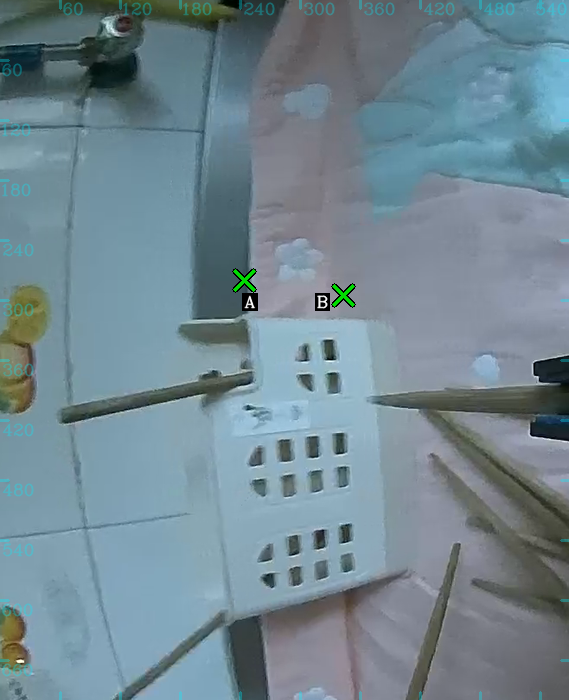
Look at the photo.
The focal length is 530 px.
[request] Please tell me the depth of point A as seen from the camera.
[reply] Approx. 0.443 meters
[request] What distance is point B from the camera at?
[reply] Approx. 0.437 meters
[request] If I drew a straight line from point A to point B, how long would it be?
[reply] Approx. 0.084 meters
